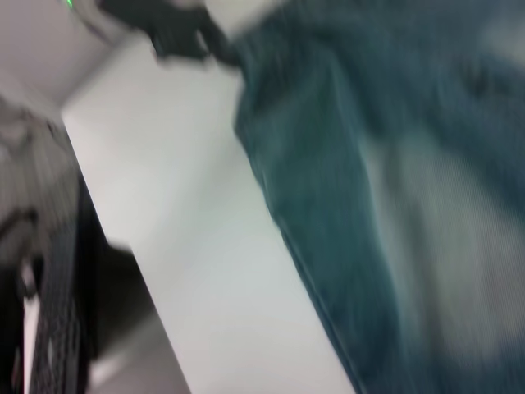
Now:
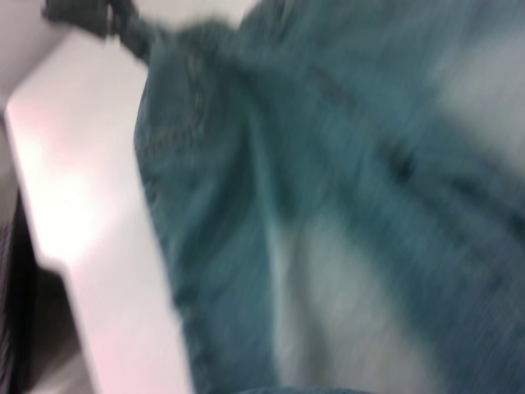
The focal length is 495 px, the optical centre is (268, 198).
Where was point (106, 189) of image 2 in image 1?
[163, 179]
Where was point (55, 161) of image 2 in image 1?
[113, 156]
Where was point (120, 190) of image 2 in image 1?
[176, 179]
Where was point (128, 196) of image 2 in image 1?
[185, 184]
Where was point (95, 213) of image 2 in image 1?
[155, 201]
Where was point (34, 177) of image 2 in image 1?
[95, 173]
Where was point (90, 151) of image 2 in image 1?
[146, 145]
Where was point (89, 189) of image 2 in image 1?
[148, 180]
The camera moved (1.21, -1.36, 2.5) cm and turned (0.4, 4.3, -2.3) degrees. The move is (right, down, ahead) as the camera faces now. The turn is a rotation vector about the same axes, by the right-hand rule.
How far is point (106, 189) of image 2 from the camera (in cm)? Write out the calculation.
Match in image 1: (163, 179)
Lens distortion: small
Corrected for the turn = (163, 179) rotated by (-0.4, -4.3, 2.3) degrees = (124, 177)
Shift in x = 124 - 106 = 18 px
Pixels from centre = 124 - 268 = -144 px
Depth = (focal length * move right - pixels from centre * move ahead) / shift = (495 * 1.21 - (-144) * 2.5) / 18 = (598.95 - (-360)) / 18 = 958.95 / 18 = 53.3 cm
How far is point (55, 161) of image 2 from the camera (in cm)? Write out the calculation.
Match in image 1: (113, 156)
Lens distortion: small
Corrected for the turn = (113, 156) rotated by (-0.4, -4.3, 2.3) degrees = (73, 151)
Shift in x = 73 - 55 = 18 px
Pixels from centre = 73 - 268 = -195 px
Depth = (focal length * move right - pixels from centre * move ahead) / shift = (495 * 1.21 - (-195) * 2.5) / 18 = (598.95 - (-487.5)) / 18 = 1086.45 / 18 = 60.4 cm
